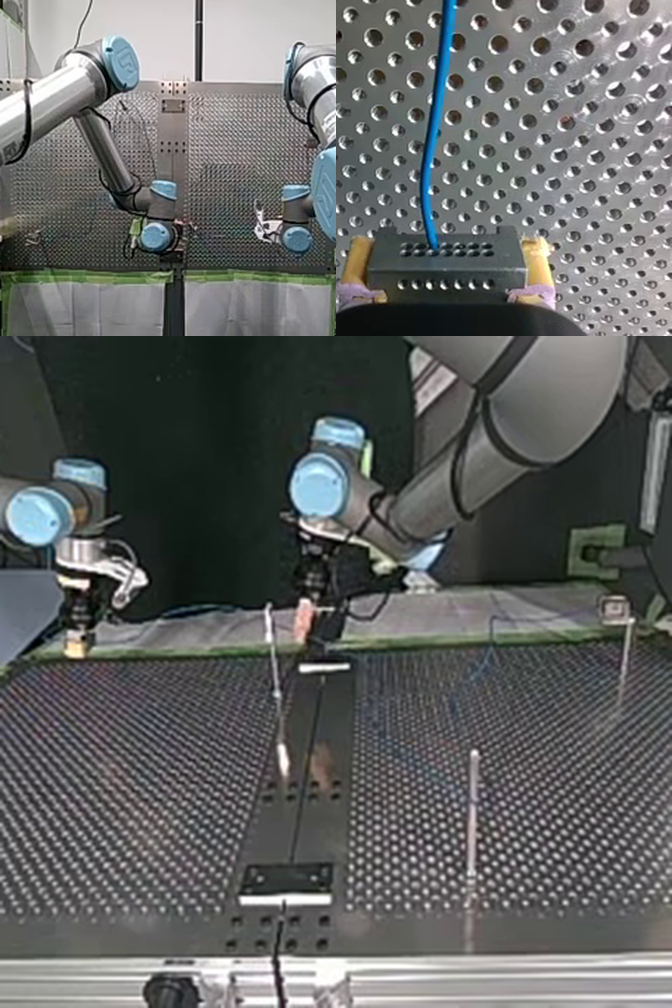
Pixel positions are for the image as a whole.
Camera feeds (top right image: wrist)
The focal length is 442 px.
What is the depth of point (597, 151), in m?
0.24
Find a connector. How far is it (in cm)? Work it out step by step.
Location: (441, 273)
Endpoints: (366, 265), (525, 265)
Apparent size = 525 - 366 = 159 px
Actual size ~ 3.9 cm
Distance = focal length * actual size / apparent size = 442 * 3.9 / 159 = 10.8 cm
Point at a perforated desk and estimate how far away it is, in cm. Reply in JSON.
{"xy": [606, 148], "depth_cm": 24.1}
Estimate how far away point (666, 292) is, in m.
0.31
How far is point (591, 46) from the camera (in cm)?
21.0
